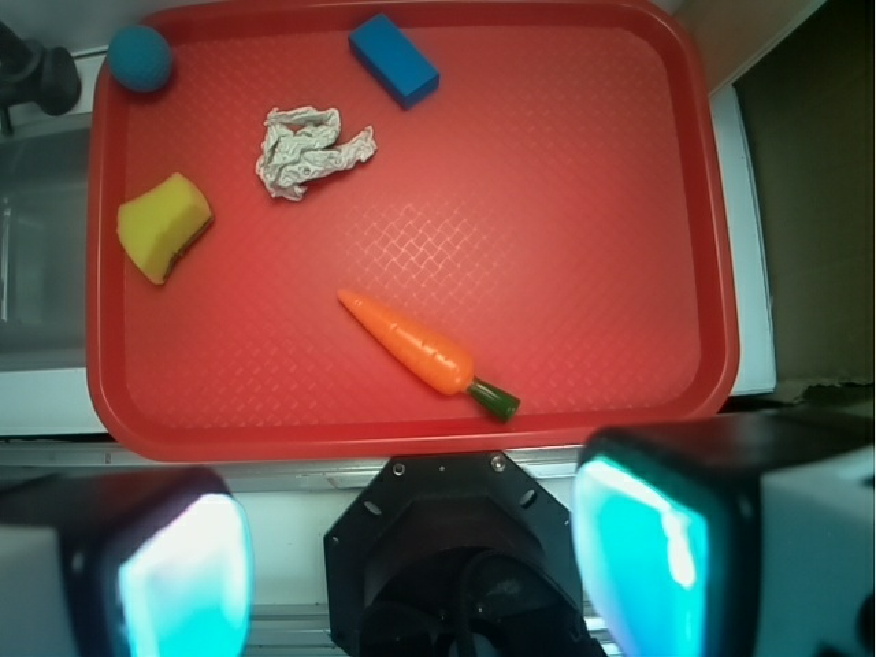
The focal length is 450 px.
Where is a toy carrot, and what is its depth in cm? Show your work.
Pixel: (418, 349)
Opposite edges: (339, 291), (513, 416)
Size in pixels = sqrt((513 - 339)^2 + (416 - 291)^2) = 214 px
Actual size: about 13.2 cm
Distance from the camera = focal length * actual size / size in pixels = 450 * 13.2 / 214 = 27.8 cm
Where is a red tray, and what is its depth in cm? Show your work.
Pixel: (698, 205)
Opposite edges: (88, 236), (724, 213)
Size in pixels = sqrt((724 - 88)^2 + (236 - 213)^2) = 636 px
Actual size: about 41.5 cm
Distance from the camera = focal length * actual size / size in pixels = 450 * 41.5 / 636 = 29.4 cm
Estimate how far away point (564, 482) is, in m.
0.29
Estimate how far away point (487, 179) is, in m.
0.30
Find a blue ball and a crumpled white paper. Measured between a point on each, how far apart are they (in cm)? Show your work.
Blue ball: pixel (141, 58), depth: about 26.8 cm
Crumpled white paper: pixel (308, 149), depth: about 26.5 cm
Offset in the image plane: about 12.9 cm
Depth offset = 26.8 - 26.5 = 0.3 cm
Straight-line distance = sqrt(offset in the image plane^2 + depth offset^2) = sqrt(12.9^2 + 0.3^2) = 12.9 cm
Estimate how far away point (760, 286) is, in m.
0.30
